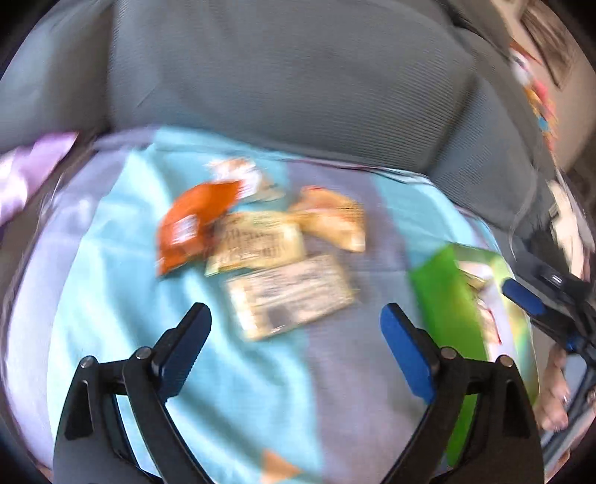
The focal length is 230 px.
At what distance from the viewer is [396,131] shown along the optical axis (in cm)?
34.7

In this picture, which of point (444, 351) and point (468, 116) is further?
point (468, 116)

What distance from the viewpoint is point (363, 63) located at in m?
0.255

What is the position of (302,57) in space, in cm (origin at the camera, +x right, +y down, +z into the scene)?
(0.5, -26.2, 24.2)

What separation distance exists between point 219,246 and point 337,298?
119mm

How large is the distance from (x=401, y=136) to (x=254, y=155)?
266 mm

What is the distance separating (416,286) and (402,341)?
20.2 centimetres

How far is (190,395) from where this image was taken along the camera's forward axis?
0.132 m

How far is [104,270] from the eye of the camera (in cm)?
16.3

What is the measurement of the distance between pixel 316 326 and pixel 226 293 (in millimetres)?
87

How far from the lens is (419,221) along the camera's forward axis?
1.192ft

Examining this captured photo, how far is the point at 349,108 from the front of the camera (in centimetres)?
30.6

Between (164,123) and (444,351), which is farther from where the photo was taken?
(164,123)

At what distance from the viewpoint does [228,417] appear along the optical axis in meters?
0.131

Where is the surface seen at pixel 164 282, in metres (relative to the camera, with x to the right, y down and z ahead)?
(-0.123, 0.035, 0.181)

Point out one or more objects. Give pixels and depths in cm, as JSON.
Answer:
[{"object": "orange packet", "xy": [190, 227], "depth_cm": 14.9}, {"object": "green box", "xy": [455, 298], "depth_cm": 19.8}]

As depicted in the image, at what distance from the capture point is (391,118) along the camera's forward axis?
0.326m

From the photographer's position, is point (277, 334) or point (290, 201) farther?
point (290, 201)
